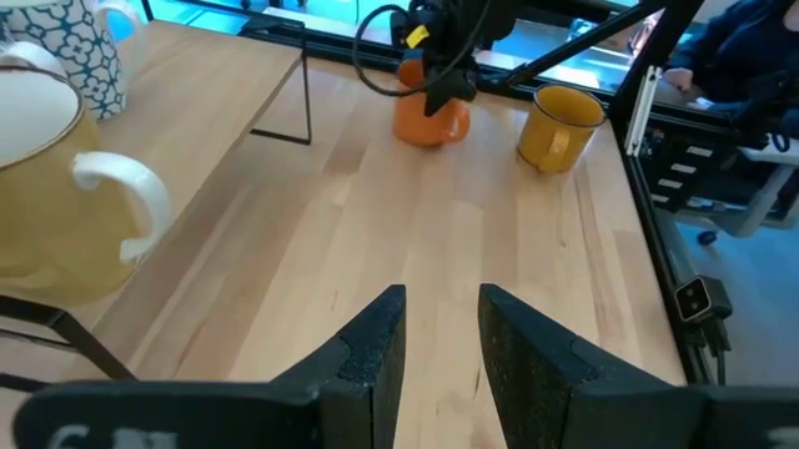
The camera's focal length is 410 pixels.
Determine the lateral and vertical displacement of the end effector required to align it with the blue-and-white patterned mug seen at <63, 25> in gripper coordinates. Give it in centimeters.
Move 27.3 centimeters to the left and 9.7 centimeters up.

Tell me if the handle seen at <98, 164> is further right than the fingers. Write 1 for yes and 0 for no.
0

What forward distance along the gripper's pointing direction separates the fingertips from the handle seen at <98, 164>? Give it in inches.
Roughly 3.9 inches ahead of the tips.

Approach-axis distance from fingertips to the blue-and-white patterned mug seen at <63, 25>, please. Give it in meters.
0.245 meters forward.

